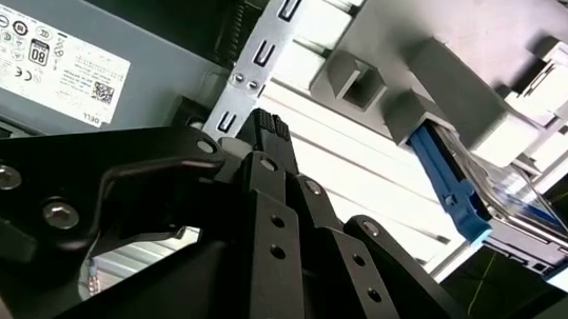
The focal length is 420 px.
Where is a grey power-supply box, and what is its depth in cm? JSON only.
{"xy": [64, 31], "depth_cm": 19.4}
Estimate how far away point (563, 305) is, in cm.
161.1
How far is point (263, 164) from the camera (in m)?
0.124
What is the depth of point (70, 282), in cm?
7.3
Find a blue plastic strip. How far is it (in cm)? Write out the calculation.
Position in the image: (455, 193)
Endpoints: (436, 193), (461, 180)
Size in the image = sqrt((461 - 436)^2 + (193 - 180)^2) = 28 px
Real size: about 1.8 cm
Depth = focal length * real size / size in the image = 420 * 1.8 / 28 = 27.0 cm
